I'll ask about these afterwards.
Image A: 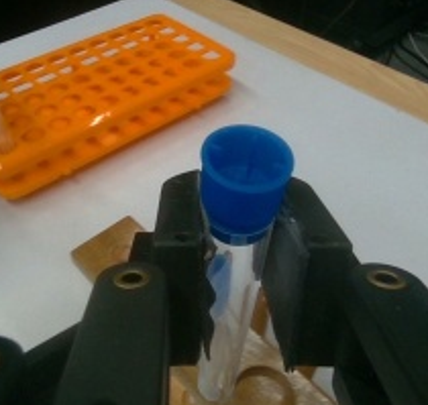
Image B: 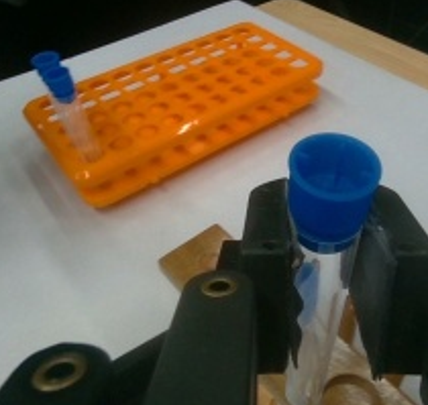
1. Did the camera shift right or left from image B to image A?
Right.
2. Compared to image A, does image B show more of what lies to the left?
Yes.
